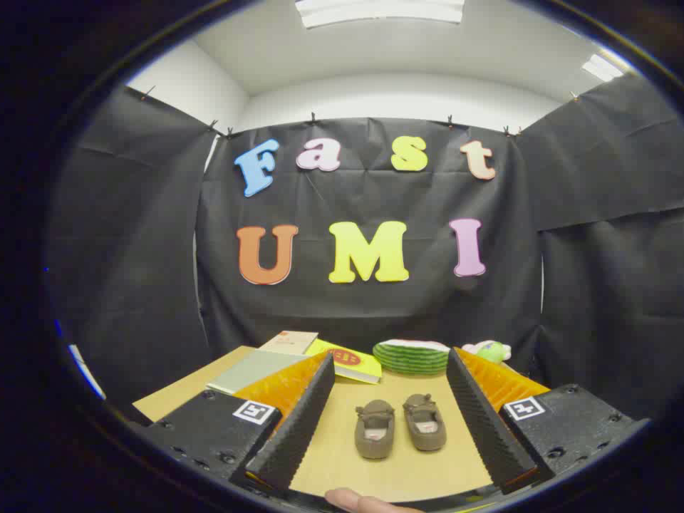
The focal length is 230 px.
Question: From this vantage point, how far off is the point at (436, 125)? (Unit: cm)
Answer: 107.8

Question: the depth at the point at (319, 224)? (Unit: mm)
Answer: 1122

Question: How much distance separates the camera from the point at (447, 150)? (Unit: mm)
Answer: 1048

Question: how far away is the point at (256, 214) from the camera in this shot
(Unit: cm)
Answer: 118.5

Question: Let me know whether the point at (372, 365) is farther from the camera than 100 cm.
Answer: Nope.

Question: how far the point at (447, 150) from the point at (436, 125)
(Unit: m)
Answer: 0.224

